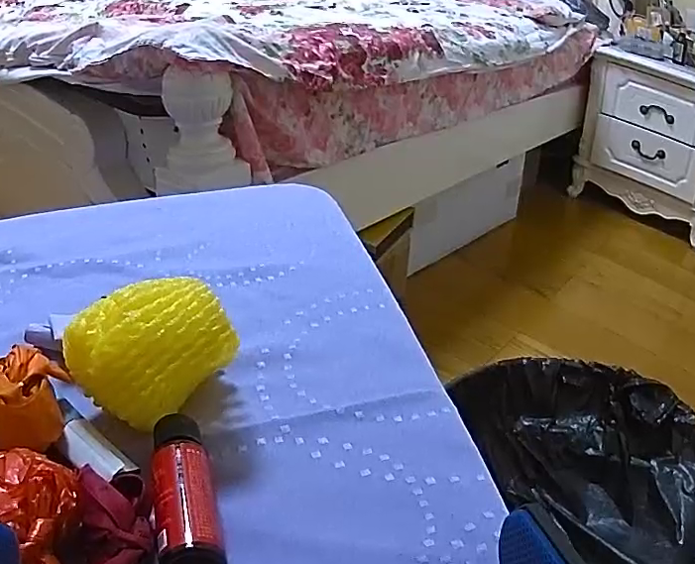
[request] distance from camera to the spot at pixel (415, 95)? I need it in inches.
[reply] 45.3 inches
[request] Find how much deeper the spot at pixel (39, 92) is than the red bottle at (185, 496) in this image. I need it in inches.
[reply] 32.4 inches
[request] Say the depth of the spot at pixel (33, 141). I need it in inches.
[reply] 44.6 inches
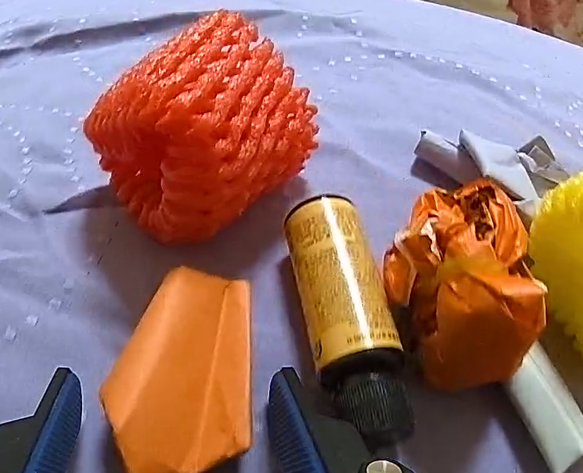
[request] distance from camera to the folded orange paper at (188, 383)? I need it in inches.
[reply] 4.3 inches
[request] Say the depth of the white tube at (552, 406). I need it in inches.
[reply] 4.4 inches
